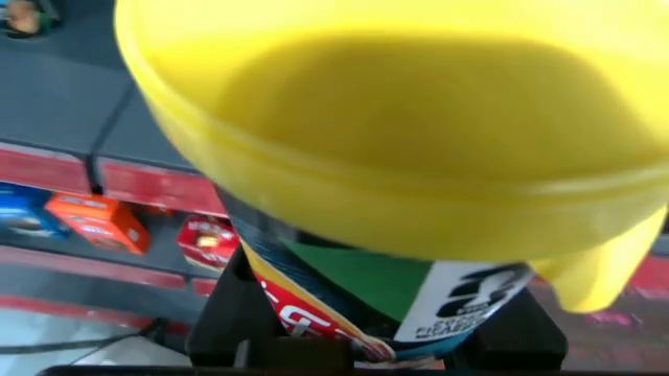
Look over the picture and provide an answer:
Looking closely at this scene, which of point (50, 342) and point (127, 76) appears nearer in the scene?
point (127, 76)

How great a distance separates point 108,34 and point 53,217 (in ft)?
1.357

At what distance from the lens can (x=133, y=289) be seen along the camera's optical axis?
3.043 feet

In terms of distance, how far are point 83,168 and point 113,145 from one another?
0.117 ft

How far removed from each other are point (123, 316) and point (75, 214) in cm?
58.8

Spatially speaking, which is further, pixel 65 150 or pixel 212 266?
pixel 212 266

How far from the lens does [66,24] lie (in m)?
0.435

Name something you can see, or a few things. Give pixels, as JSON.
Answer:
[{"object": "yellow lid", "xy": [418, 157]}]

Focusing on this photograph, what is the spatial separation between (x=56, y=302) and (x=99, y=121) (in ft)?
3.169

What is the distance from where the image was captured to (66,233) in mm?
685

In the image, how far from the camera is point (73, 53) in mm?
412

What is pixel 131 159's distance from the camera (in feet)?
1.131

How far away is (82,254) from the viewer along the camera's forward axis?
687mm

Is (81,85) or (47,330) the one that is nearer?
(81,85)

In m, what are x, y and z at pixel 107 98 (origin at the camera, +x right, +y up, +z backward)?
(-0.255, 0.100, -0.381)

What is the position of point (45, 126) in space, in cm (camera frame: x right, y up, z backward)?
(-30.2, 6.4, -35.5)

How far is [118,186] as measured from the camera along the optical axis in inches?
13.83

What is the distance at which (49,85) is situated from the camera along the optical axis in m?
0.383
